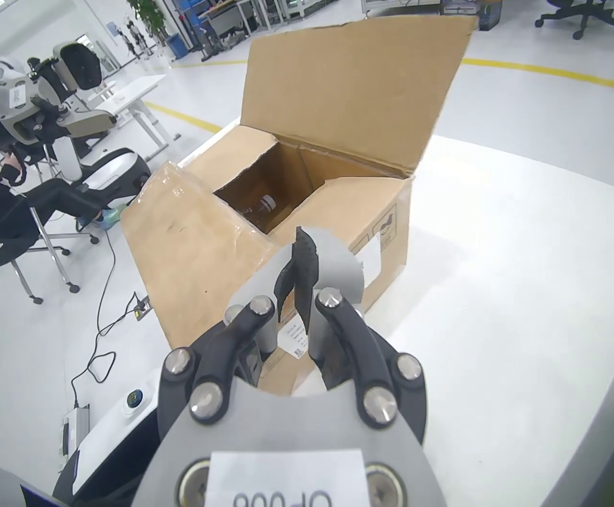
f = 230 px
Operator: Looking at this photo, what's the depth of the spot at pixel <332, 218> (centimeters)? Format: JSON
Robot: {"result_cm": 21.6}
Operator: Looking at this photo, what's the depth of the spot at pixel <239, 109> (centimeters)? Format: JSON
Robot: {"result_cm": 245.3}
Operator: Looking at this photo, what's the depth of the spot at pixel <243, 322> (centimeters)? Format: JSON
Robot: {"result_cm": 7.9}
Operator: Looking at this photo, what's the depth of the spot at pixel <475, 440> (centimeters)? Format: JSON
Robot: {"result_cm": 19.9}
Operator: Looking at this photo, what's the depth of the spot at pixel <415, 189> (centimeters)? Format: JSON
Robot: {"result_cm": 38.3}
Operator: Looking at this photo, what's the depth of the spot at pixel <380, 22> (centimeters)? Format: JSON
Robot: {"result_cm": 19.2}
